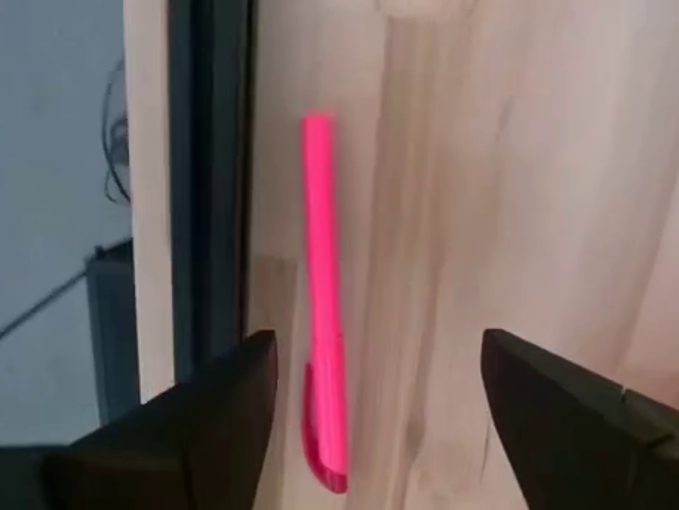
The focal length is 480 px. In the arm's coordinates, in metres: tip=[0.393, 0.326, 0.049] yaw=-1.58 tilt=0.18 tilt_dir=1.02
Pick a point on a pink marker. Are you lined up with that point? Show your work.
Pink marker: pixel (323, 297)
Spot straight below the gripper: (396, 286)
Error right in the image ≈ -0.023 m
Error up in the image ≈ -0.002 m
Image right, in the arm's axes = (cos(yaw), sin(yaw)) = (cos(-1.58), sin(-1.58)) = (-0.009, -1.000)
Image up, in the arm's axes = (-sin(yaw), cos(yaw)) = (1.000, -0.009)
Move = error right * image right + error up * image up = -0.023 * (-0.009, -1.000) + (-0.002) * (1.000, -0.009) = (-0.002, 0.023) m
Goal = tip + move = (0.393, 0.326) + (-0.002, 0.023) = (0.391, 0.349) m
Distance to move = sqrt((-0.002)^2 + 0.023^2) = 0.023 m
Lined up (within 0.02 m)? 0.023 >= 0.02, so no
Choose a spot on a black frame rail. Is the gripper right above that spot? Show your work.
Black frame rail: pixel (211, 193)
Spot straight below the gripper: (396, 286)
Error right in the image ≈ -0.053 m
Error up in the image ≈ 0.034 m
Image right, in the arm's axes = (cos(yaw), sin(yaw)) = (cos(-1.58), sin(-1.58)) = (-0.009, -1.000)
Image up, in the arm's axes = (-sin(yaw), cos(yaw)) = (1.000, -0.009)
Move = error right * image right + error up * image up = -0.053 * (-0.009, -1.000) + 0.034 * (1.000, -0.009) = (0.034, 0.053) m
Goal = tip + move = (0.393, 0.326) + (0.034, 0.053) = (0.427, 0.379) m
Distance to move = sqrt(0.034^2 + 0.053^2) = 0.063 m
Lined up (within 0.02 m)? 0.063 >= 0.02, so no
